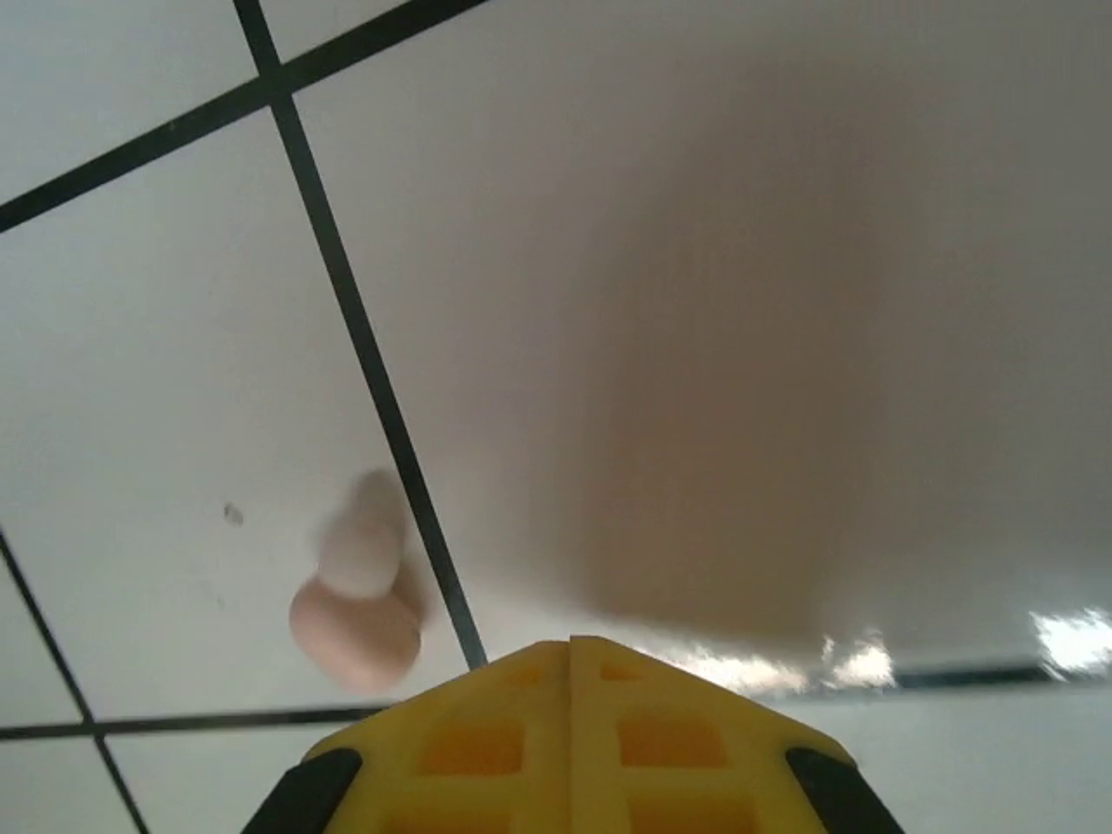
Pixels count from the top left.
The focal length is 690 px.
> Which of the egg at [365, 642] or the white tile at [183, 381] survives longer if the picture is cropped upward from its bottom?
The white tile.
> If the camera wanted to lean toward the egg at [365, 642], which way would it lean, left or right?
Left.
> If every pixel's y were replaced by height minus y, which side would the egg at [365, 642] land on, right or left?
Left.
